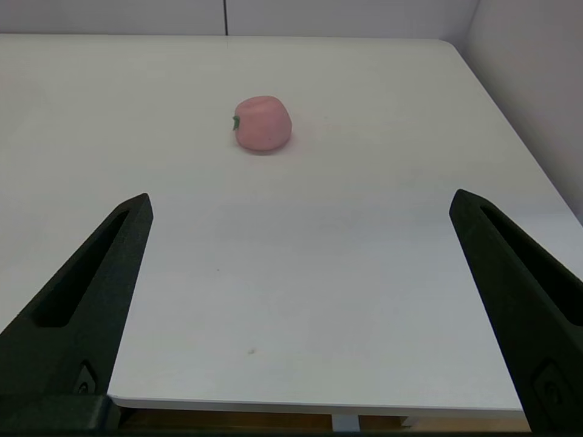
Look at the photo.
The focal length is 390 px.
Side to side, the width of the peach at pixel (262, 124) is about 0.061 meters.
The peach at pixel (262, 124) is at a depth of 0.398 meters.
